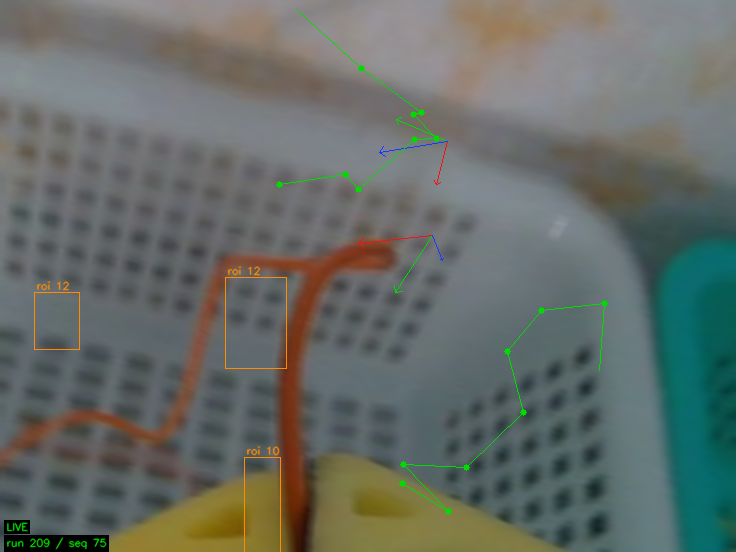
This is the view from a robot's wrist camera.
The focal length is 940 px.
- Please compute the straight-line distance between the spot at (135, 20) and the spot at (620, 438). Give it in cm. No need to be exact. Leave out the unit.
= 20
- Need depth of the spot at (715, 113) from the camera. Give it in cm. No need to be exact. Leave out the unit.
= 31
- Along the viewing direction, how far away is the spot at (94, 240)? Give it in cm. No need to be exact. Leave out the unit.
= 33
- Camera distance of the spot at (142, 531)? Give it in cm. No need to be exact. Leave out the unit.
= 8
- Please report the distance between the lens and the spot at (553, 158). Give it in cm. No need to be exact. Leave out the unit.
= 34
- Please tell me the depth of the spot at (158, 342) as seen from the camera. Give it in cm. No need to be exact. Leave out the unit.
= 35
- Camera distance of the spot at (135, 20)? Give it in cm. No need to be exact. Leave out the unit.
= 30
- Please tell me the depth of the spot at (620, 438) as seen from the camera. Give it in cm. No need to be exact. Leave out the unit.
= 28
